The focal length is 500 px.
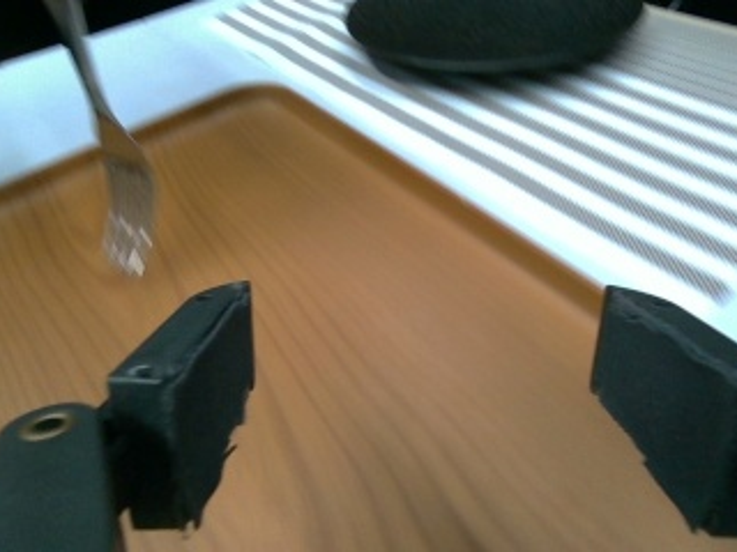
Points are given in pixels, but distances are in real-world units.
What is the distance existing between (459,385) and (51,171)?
260 millimetres

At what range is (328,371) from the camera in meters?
0.19

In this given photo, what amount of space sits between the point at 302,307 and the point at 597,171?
166 mm

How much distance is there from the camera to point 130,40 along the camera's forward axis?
44.4cm

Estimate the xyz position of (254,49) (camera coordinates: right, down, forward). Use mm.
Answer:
(-90, -180, 397)

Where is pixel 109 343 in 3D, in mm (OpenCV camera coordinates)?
(-107, 28, 208)

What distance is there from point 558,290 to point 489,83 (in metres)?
0.18

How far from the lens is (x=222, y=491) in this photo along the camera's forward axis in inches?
6.40

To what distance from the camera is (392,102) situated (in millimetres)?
321

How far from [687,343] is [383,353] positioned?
0.414 feet

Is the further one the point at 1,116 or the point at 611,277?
the point at 1,116

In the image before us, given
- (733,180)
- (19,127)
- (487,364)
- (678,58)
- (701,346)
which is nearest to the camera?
(701,346)

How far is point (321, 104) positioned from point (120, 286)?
0.17 m

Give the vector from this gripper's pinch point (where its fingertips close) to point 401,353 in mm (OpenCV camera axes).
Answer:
(2, 23, 78)

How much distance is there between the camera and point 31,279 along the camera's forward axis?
0.785ft

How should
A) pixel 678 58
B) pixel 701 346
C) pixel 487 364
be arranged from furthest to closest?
pixel 678 58, pixel 487 364, pixel 701 346

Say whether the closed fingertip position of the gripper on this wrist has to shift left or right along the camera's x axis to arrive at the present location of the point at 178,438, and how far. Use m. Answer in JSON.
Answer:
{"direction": "left", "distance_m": 0.035}

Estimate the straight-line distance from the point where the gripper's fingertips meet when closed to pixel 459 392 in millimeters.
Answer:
76

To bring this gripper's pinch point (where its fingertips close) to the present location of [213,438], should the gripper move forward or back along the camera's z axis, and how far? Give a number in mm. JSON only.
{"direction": "back", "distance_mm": 36}

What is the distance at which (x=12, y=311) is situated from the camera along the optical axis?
0.23m

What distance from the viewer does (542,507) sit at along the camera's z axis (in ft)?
0.49

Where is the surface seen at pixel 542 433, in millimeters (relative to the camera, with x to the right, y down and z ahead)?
(57, 52, 164)

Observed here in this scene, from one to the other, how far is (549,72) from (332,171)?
6.62 inches

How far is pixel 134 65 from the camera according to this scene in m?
0.40

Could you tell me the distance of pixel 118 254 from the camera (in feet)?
0.80

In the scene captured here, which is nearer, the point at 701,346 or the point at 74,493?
the point at 74,493

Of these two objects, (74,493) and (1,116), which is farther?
(1,116)
